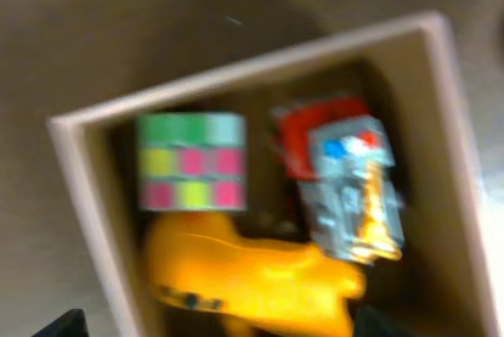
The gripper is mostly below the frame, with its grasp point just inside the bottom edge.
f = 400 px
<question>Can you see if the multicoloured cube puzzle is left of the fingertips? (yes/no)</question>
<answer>Yes.</answer>
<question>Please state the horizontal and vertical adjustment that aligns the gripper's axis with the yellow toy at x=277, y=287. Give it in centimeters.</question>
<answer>right by 3.0; down by 8.4</answer>
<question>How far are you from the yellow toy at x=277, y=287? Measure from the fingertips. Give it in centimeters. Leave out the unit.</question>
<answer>14.6</answer>
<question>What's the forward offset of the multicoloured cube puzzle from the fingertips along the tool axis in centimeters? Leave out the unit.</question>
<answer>14.4</answer>
